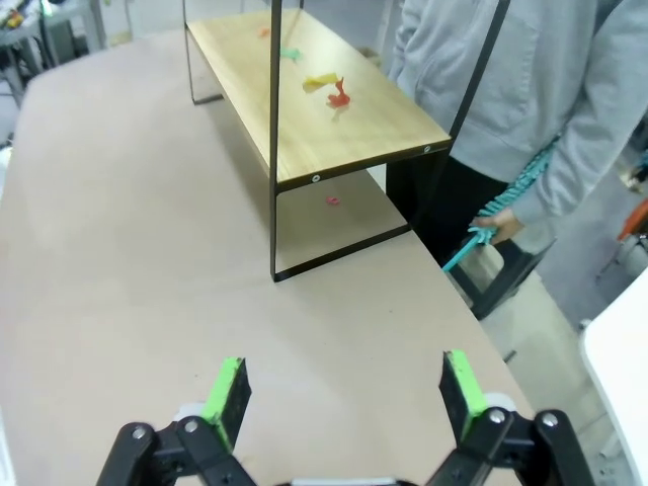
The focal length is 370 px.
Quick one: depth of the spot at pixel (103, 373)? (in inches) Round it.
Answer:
Approximately 13 in.
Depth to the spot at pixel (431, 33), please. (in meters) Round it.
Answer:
Approximately 0.53 m.
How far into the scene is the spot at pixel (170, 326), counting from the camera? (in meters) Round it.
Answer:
Approximately 0.38 m.
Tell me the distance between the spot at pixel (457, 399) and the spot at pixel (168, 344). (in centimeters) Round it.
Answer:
Approximately 34 cm.
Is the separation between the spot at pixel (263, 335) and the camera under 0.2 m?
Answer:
No.
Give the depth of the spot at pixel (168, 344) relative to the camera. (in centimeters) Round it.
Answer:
Approximately 37 cm.
